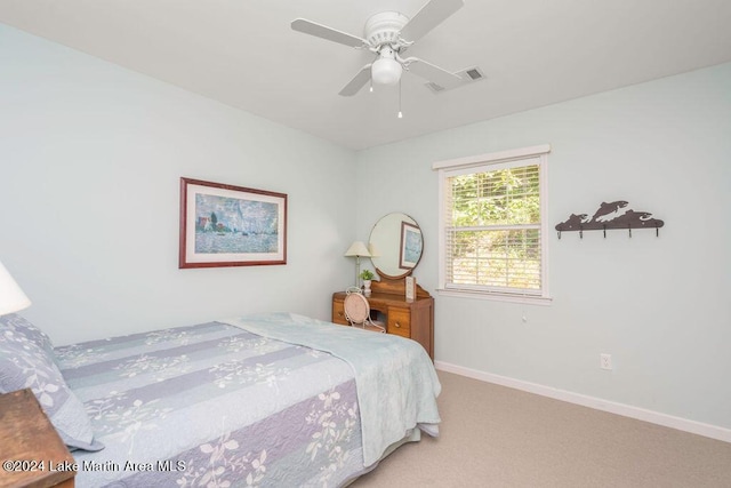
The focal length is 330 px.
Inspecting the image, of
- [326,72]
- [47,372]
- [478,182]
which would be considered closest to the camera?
[47,372]

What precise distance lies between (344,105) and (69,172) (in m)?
2.11

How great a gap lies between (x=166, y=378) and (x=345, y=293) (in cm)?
245

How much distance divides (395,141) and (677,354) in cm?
325

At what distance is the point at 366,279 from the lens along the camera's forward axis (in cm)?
402

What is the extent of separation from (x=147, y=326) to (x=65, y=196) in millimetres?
1060

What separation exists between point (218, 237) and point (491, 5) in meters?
2.61

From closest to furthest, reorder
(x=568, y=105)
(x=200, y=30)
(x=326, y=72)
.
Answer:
(x=200, y=30) < (x=326, y=72) < (x=568, y=105)

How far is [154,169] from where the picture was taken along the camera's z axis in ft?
8.55

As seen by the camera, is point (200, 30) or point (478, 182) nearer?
point (200, 30)

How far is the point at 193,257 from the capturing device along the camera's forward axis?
110 inches

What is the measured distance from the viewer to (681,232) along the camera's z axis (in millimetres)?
2463

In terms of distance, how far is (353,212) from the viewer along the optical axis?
4.42 meters

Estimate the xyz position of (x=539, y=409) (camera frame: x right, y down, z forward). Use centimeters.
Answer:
(142, 135, 272)

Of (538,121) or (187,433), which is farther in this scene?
(538,121)

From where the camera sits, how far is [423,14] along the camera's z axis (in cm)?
145

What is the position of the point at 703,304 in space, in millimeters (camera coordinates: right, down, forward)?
(2413, 433, 2385)

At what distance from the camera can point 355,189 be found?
4449 mm

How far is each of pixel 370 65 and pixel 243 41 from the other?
3.09ft

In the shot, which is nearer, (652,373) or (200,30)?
(200,30)

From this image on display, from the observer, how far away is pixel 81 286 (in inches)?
88.5

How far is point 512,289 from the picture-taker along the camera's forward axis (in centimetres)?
320

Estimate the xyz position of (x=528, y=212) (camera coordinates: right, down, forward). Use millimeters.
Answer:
(1538, -302, 3152)
